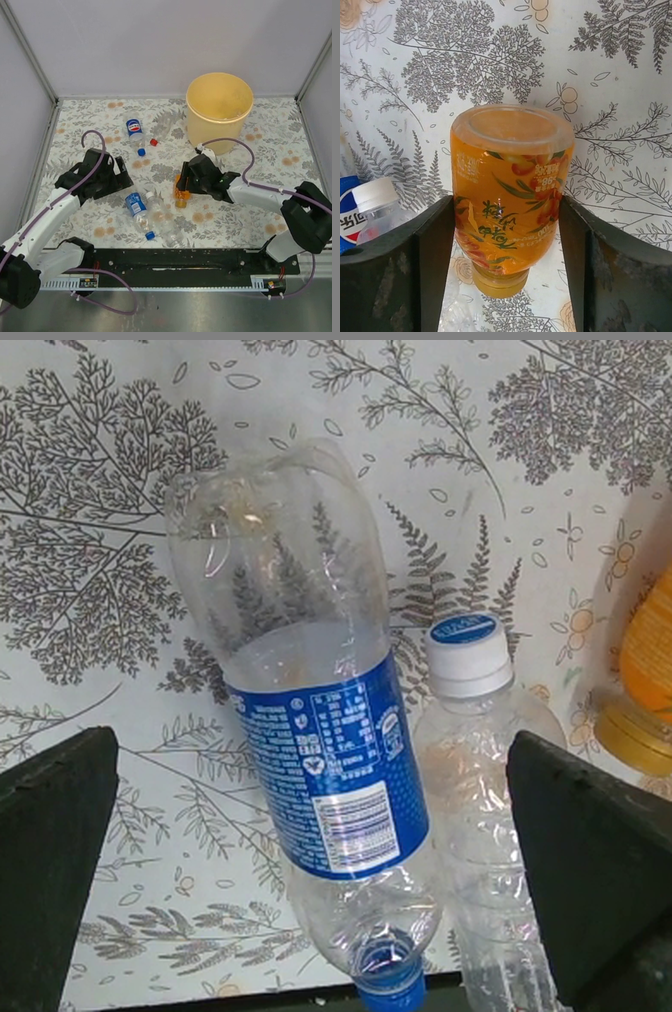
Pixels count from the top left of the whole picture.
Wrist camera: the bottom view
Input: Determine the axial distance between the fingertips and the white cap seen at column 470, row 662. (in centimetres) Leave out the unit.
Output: 7.1
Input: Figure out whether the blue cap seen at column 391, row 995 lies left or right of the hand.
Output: right
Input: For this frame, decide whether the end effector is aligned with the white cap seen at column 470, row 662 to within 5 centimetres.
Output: no
